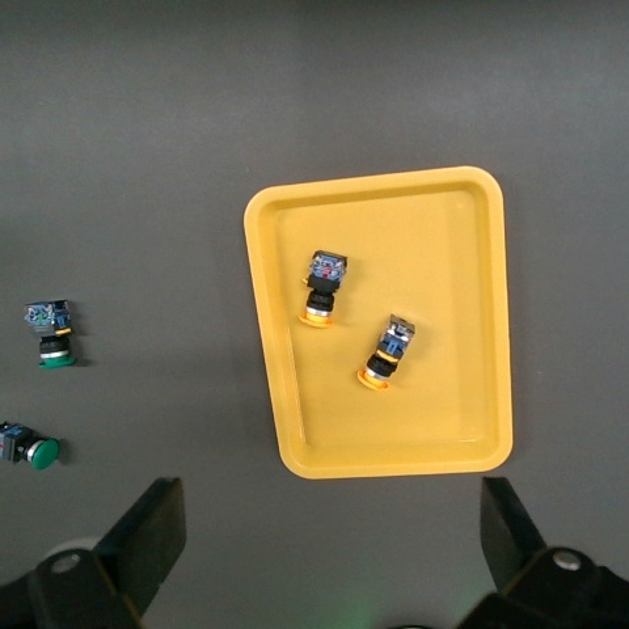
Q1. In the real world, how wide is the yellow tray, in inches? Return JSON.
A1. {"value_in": 10.4}

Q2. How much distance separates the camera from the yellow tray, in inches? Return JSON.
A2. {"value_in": 21.3}

